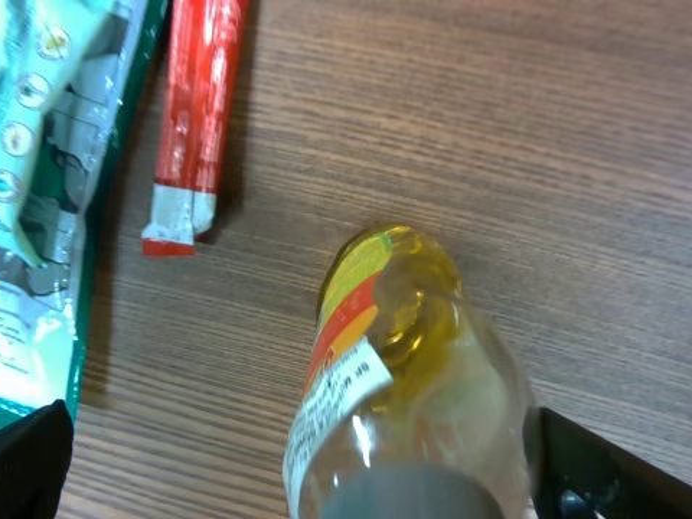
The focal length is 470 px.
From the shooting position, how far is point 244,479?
0.241m

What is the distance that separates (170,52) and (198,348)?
133mm

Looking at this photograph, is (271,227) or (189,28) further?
(271,227)

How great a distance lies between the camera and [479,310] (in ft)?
0.700

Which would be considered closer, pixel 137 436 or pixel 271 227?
pixel 271 227

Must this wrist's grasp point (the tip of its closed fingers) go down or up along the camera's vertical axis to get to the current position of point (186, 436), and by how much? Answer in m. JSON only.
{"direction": "down", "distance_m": 0.058}

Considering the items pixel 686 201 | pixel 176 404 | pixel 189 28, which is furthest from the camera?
pixel 176 404

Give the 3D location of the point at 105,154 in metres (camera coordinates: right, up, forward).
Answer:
(-0.102, 0.045, 0.189)

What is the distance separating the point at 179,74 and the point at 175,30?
0.64 inches

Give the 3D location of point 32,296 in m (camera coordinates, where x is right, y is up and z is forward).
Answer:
(-0.146, -0.017, 0.203)

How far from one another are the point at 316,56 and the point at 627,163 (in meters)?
0.131

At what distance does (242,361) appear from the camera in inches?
8.82

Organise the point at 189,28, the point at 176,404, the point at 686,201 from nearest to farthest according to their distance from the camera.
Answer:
the point at 189,28, the point at 686,201, the point at 176,404

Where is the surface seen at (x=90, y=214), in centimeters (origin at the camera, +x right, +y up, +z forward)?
(-11.4, 2.0, 19.6)

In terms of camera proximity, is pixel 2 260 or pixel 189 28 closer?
pixel 189 28

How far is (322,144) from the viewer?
19.8cm

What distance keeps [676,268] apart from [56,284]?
266 millimetres

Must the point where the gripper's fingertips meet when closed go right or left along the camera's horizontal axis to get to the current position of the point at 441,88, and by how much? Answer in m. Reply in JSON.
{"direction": "right", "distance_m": 0.048}

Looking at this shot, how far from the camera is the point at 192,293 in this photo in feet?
0.708

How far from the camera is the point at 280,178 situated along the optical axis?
202mm

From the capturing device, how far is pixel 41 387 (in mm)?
215

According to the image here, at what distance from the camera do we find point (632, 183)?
199mm

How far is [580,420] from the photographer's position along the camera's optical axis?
0.739 feet

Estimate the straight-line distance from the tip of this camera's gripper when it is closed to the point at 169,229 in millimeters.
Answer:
125

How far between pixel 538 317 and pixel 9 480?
0.199 m

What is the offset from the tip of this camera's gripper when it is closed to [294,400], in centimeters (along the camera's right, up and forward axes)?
(-1.5, -3.4, 13.4)

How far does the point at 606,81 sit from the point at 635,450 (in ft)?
0.539
